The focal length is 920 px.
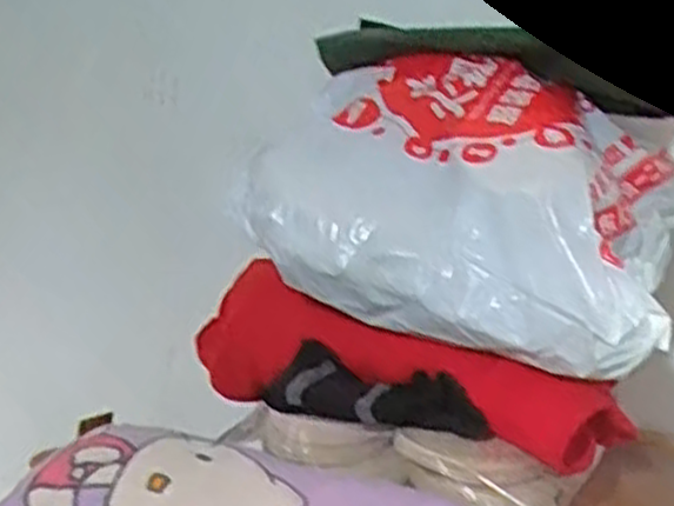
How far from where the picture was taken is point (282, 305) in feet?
2.422

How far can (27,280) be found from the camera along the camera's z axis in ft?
3.671

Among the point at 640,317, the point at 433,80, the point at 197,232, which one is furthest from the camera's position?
the point at 197,232

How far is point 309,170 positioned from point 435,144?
0.092 metres

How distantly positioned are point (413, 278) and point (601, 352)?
0.425ft

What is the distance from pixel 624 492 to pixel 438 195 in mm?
306

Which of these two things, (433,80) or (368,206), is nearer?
(368,206)

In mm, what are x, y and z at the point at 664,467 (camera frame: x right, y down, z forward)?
(280, 184, 791)

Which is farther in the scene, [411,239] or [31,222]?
[31,222]

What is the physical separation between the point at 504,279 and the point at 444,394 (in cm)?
9.1

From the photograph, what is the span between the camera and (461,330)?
613 mm

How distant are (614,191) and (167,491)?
0.355 meters

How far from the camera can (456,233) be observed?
2.046 feet

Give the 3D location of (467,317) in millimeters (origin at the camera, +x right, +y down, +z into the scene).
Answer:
(86, 42, 608)

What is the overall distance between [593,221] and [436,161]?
0.119 m

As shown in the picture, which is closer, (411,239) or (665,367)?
(411,239)

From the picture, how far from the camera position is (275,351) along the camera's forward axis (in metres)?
0.754

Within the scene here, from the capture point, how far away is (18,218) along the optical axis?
1011 mm

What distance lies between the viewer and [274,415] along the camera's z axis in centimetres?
65.6

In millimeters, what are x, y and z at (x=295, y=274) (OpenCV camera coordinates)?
(-30, 16, 672)

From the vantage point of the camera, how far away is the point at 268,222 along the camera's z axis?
667 mm

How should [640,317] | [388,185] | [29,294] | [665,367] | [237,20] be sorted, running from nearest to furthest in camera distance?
[640,317], [388,185], [665,367], [237,20], [29,294]

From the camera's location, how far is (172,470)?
1.789 ft
